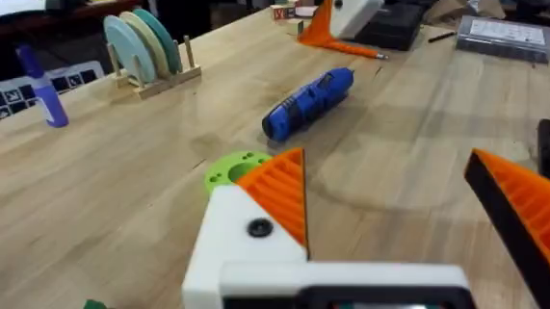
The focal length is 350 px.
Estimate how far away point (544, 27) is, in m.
0.83
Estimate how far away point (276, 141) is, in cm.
48.0
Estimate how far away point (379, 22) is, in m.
0.76
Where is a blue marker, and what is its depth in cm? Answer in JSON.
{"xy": [43, 89], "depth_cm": 47.4}
